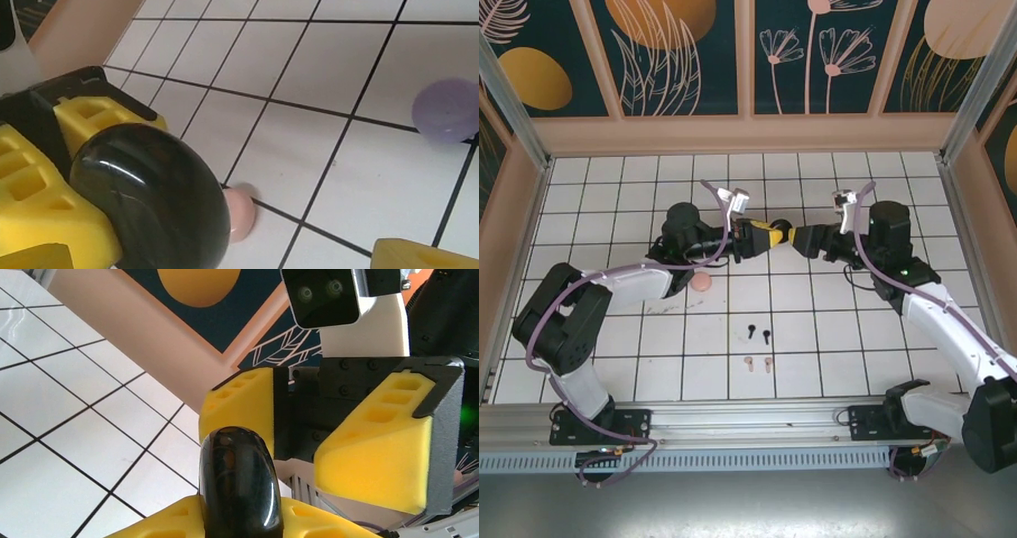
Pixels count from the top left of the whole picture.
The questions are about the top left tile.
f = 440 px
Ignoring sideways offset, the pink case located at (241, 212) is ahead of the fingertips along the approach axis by 22.9 cm.
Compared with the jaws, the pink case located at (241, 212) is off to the right.
